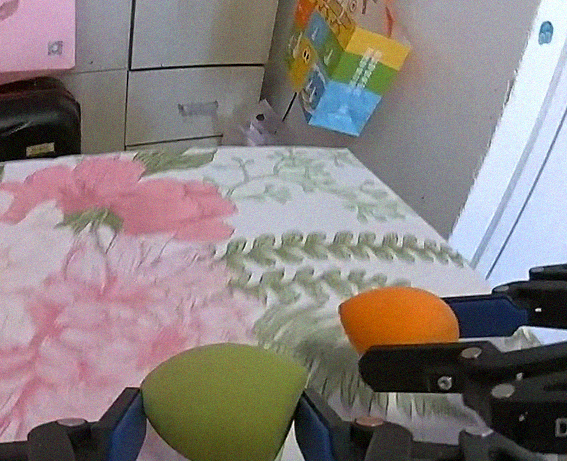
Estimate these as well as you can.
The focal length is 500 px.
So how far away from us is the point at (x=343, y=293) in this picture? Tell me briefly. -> I'd say 0.310 m.
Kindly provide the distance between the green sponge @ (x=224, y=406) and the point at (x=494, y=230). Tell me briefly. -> The distance is about 0.768 m.
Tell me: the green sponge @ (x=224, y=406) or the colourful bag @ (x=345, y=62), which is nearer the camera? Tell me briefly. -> That's the green sponge.
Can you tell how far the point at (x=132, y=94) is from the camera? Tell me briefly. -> 1.029 m, roughly.
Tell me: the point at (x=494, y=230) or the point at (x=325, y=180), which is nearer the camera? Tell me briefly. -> The point at (x=325, y=180), by the look of it.
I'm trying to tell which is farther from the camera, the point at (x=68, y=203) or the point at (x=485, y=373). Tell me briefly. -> Farther: the point at (x=68, y=203)
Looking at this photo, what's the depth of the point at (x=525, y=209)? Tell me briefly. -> 0.793 m, roughly.
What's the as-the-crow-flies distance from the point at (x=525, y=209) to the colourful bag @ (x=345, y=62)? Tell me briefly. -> That's roughly 0.386 m.
